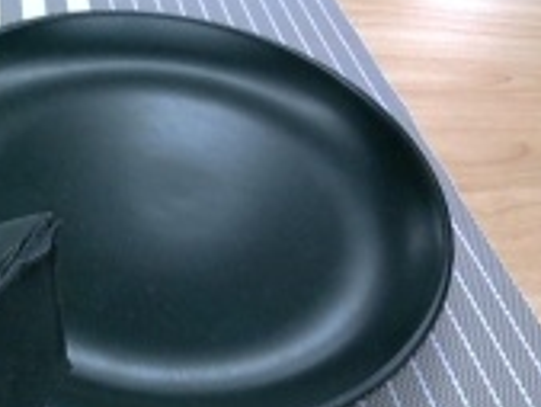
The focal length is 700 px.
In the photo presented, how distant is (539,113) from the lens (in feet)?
1.29

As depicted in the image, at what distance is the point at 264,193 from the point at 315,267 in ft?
0.14

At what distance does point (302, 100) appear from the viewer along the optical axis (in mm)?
320

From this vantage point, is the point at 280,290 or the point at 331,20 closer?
the point at 280,290

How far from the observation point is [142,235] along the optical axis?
26.0cm

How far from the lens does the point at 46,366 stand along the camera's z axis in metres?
0.09

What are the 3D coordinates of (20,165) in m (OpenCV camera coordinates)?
(-0.095, -0.015, 0.266)

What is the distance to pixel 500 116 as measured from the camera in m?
0.38

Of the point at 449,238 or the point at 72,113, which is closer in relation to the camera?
the point at 449,238

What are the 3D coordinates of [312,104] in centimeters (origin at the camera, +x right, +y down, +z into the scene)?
(1.9, -4.5, 31.8)

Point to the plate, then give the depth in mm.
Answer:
(155, 213), 269 mm

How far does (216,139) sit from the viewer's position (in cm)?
31.0

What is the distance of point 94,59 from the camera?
308 millimetres

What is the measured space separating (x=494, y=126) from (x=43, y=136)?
0.23m

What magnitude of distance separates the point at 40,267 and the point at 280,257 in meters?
0.18

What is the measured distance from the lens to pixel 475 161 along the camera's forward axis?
345 mm

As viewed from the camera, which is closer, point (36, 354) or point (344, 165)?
point (36, 354)

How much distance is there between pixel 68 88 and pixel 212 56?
67 mm
